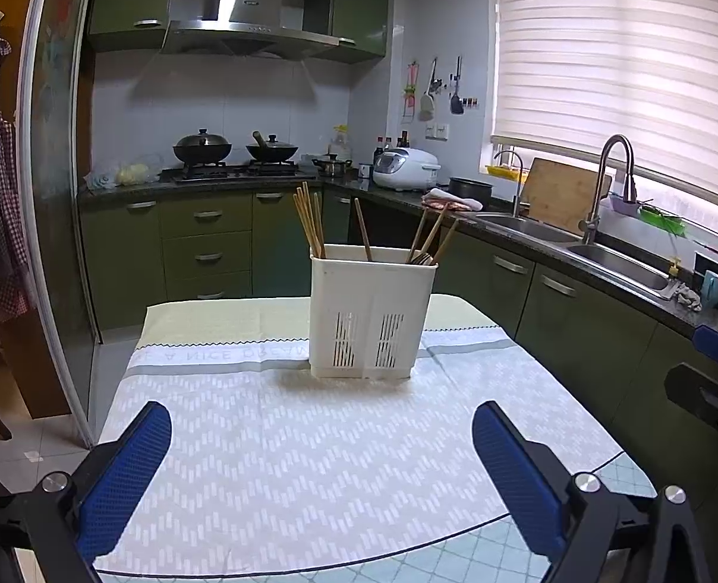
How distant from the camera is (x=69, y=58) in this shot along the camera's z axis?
37.49 inches

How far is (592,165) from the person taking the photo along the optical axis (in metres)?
1.291

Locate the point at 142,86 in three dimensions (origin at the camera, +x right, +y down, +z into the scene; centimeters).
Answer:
(-124.2, -124.7, 164.5)

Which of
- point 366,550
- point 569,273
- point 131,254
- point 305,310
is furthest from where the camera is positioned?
point 131,254

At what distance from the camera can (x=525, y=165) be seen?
5.192 ft

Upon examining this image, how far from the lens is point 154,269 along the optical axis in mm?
1623

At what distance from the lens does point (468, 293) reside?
1.225 metres

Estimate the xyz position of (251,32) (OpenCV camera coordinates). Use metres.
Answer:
(-0.515, -1.360, 1.496)

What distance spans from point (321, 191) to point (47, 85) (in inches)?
58.80

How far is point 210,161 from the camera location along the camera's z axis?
174.4 centimetres

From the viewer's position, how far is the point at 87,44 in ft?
3.759

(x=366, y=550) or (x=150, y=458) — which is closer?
(x=150, y=458)

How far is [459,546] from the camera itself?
0.248 metres

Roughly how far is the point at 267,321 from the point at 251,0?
2012 mm

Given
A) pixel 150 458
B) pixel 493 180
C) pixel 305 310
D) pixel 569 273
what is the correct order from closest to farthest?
1. pixel 150 458
2. pixel 305 310
3. pixel 569 273
4. pixel 493 180

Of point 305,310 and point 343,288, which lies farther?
point 305,310

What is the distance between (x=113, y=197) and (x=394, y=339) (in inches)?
61.92

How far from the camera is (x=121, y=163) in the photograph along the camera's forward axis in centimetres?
158.3

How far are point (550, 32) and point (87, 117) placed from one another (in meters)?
2.453

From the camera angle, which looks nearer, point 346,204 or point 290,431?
point 290,431

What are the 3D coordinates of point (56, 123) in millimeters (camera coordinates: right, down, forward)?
(-1149, -682, 944)

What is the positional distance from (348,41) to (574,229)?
1.639m

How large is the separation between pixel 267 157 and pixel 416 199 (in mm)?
935
